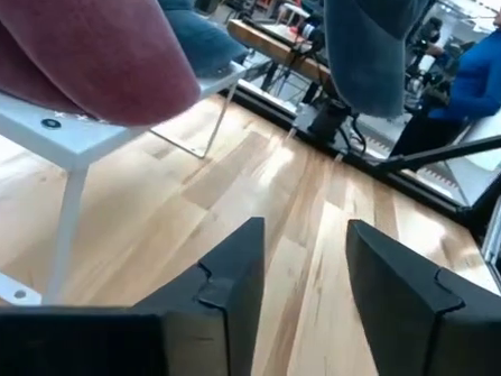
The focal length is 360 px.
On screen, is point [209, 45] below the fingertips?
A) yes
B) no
B

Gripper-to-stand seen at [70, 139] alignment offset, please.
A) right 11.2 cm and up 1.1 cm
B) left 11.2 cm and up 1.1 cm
B

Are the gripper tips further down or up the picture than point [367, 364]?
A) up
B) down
A

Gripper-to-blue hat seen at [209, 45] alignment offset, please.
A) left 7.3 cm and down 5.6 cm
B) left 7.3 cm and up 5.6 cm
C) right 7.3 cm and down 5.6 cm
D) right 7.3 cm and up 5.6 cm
B

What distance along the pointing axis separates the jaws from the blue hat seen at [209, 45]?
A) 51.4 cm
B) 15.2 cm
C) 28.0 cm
C

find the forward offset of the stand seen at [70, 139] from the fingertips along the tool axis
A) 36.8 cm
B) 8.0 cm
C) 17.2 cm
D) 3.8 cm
B

